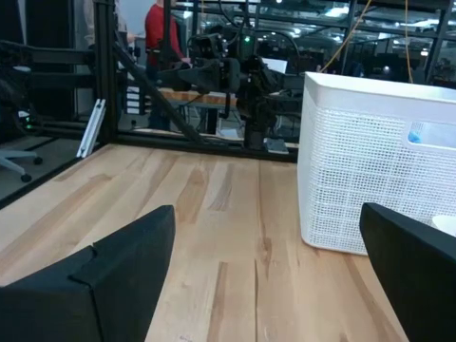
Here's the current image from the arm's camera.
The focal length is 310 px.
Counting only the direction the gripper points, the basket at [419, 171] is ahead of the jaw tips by 28 cm.
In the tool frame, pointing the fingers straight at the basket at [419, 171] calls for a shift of 21 cm right and 8 cm down.
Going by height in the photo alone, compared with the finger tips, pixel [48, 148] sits higher.
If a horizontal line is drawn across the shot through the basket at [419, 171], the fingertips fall below it.
